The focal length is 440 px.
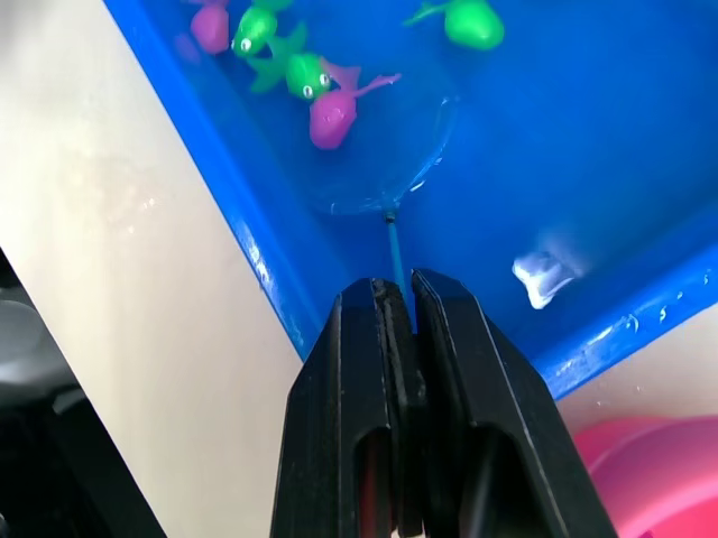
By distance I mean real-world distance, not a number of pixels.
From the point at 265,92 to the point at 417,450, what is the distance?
0.540ft

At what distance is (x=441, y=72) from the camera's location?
0.17 m

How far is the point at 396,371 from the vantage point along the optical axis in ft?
0.21

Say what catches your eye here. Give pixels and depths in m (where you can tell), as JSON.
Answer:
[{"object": "net", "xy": [381, 168]}, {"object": "pink fish", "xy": [331, 116], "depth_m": 0.162}]

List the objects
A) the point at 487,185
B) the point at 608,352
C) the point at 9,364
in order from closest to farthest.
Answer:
1. the point at 608,352
2. the point at 487,185
3. the point at 9,364

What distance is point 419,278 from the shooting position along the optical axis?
0.281 feet

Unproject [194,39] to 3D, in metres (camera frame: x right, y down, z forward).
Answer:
(-0.066, -0.090, 0.174)

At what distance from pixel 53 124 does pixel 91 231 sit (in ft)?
0.23

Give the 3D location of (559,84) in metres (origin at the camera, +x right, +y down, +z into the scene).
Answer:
(0.072, -0.066, 0.158)

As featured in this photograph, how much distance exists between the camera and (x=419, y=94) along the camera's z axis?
169 millimetres

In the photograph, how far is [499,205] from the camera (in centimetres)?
15.6

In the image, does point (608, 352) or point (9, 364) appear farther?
point (9, 364)

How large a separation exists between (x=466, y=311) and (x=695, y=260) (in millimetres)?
66

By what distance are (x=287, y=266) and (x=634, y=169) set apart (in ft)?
0.40

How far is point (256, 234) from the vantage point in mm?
122

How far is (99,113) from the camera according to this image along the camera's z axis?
9.06 inches

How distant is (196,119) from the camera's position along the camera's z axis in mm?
136

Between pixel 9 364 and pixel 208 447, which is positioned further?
pixel 9 364
